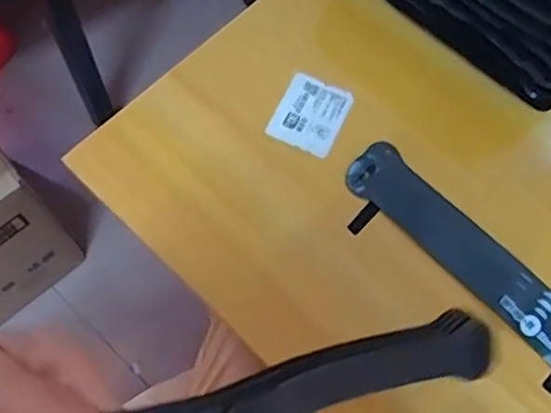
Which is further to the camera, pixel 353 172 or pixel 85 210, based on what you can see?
pixel 85 210

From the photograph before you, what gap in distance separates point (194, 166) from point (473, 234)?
200 mm

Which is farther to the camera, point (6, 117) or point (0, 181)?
point (6, 117)

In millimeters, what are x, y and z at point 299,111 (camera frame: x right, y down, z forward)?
(18, -72, 465)

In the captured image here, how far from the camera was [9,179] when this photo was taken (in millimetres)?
672

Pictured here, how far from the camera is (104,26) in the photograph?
113.2cm

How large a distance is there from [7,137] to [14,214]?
0.366 m

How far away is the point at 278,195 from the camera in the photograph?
1.446 ft

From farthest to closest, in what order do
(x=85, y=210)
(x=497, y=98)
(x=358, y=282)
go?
(x=85, y=210)
(x=497, y=98)
(x=358, y=282)

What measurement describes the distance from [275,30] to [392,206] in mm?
183

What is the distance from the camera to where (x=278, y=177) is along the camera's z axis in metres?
0.446

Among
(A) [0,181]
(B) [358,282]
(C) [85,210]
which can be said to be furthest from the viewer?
(C) [85,210]

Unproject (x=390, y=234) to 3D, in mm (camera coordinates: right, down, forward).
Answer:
(80, 20, 436)

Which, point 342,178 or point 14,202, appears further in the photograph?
point 14,202

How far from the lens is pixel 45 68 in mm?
1001

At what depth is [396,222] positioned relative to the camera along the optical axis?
43.9cm

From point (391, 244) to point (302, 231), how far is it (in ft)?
0.207

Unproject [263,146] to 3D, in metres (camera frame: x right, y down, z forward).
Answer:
(-0.009, -0.044, 0.454)

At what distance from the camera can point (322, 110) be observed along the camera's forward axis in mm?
467

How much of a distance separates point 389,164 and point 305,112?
7.5 cm

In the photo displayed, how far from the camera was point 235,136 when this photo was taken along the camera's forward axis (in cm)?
45.2

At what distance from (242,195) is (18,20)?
0.854 m

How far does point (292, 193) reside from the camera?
0.443 m
